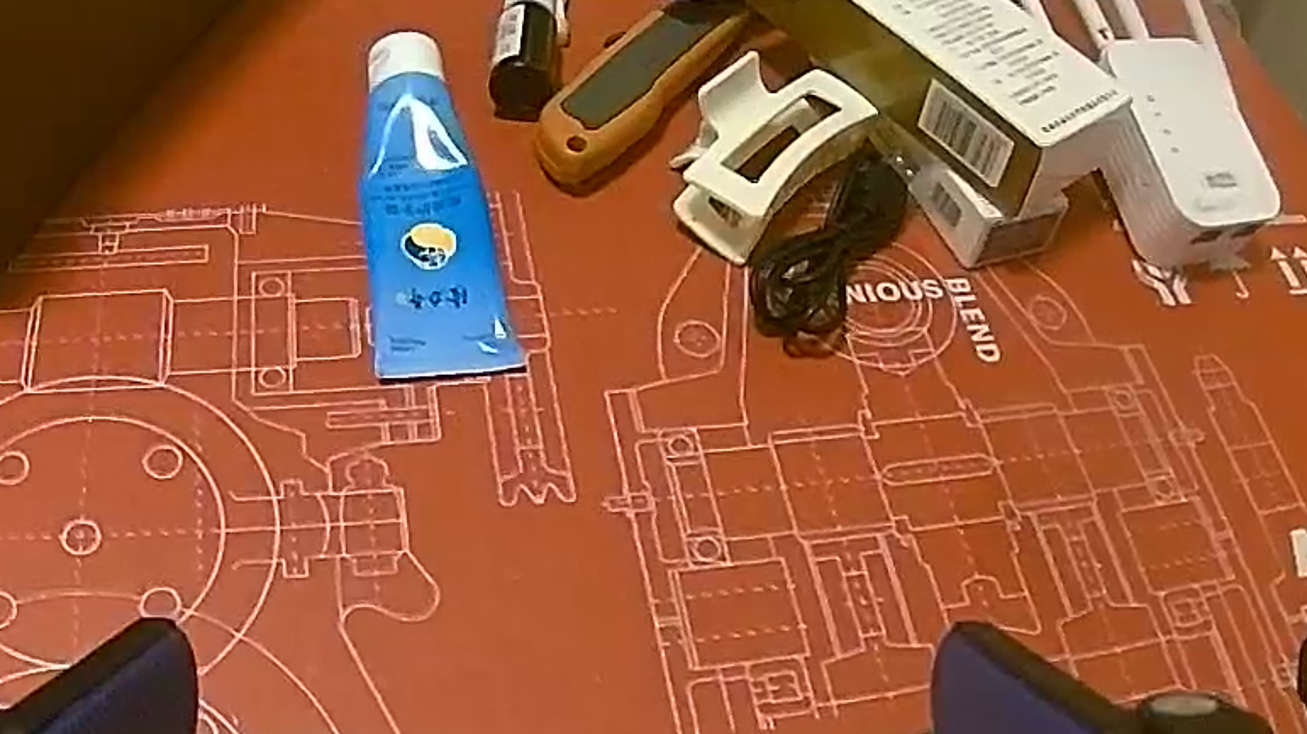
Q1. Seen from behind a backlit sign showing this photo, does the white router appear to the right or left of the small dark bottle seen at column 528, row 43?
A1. Left

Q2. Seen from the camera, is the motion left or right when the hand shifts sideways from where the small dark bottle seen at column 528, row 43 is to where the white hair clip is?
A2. Right

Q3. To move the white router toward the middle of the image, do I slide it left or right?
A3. Left

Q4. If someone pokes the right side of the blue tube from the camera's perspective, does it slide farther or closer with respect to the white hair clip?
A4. Farther

